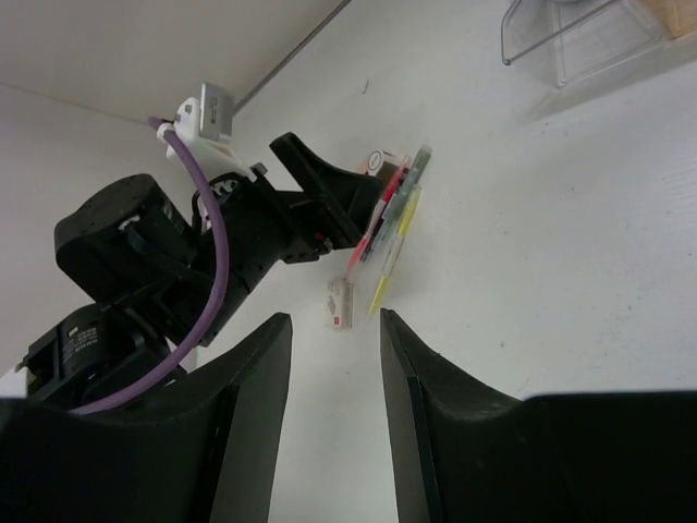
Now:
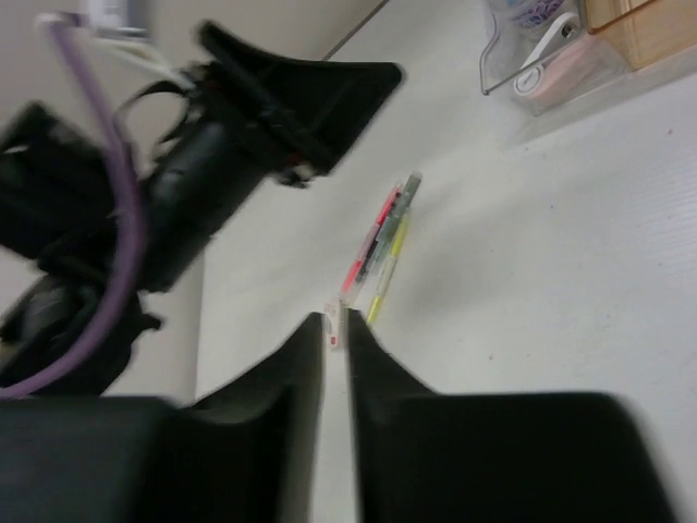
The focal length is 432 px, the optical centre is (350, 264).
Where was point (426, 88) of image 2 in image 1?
[438, 55]
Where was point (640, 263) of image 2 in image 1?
[667, 251]
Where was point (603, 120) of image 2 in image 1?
[634, 94]
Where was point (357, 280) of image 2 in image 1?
[362, 259]
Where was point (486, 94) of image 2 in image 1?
[507, 64]
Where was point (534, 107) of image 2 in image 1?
[557, 78]
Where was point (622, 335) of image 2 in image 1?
[643, 327]
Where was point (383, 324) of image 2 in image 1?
[389, 304]
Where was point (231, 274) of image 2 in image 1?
hidden
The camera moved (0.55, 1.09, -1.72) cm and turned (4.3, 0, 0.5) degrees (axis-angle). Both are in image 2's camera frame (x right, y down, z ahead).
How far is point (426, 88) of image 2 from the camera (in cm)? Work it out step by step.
Match in image 1: (438, 55)
Lens distortion: small
Corrected for the turn = (438, 55) rotated by (-4.3, 0, -0.5) degrees = (434, 93)
Shift in x = 434 − 426 = 8 px, too small to triangulate
Depth by eye ≈ 46.8 cm
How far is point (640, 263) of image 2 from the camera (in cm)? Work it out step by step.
Match in image 1: (667, 251)
Lens distortion: small
Corrected for the turn = (667, 251) rotated by (-4.3, 0, -0.5) degrees = (667, 281)
Shift in x = 667 − 640 = 27 px
Pixels from centre = 667 − 350 = 317 px
Depth = (focal length × move right − pixels from centre × move ahead) ÷ shift = (432 × 0.55 − 317 × (-1.72)) ÷ 27 = (237.6 − (-545.24)) ÷ 27 = 782.84 ÷ 27 = 29.0 cm
